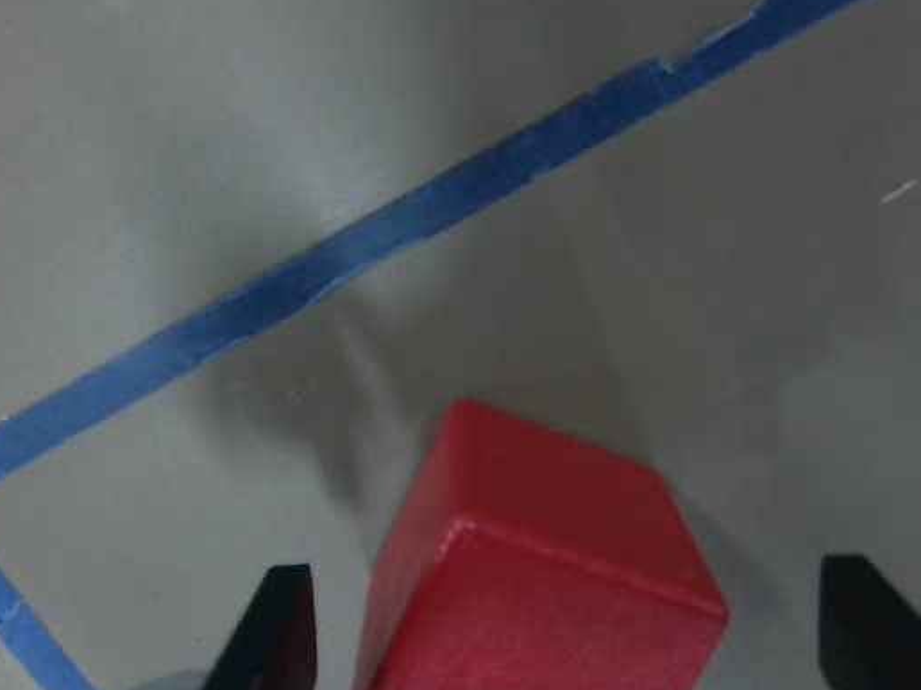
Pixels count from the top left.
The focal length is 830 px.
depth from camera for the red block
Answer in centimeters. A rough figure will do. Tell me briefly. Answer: 13cm.
